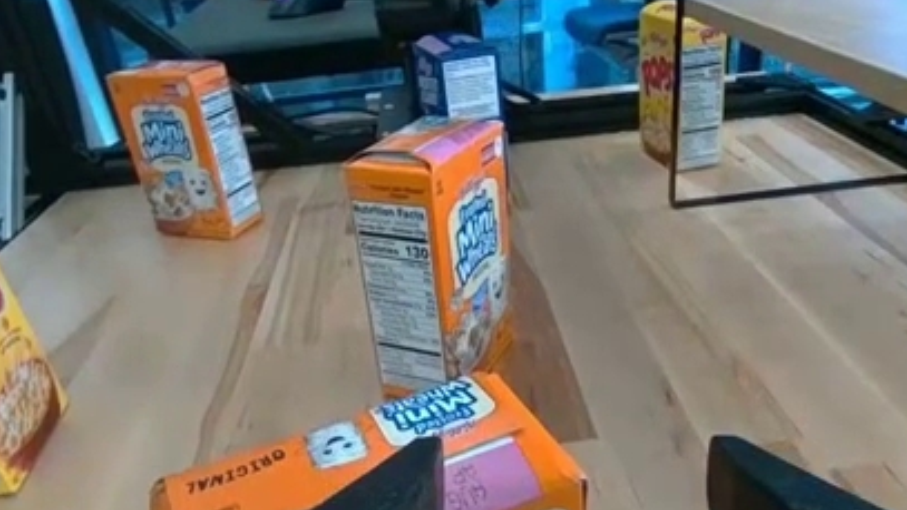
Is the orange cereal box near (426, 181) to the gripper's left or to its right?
Left.

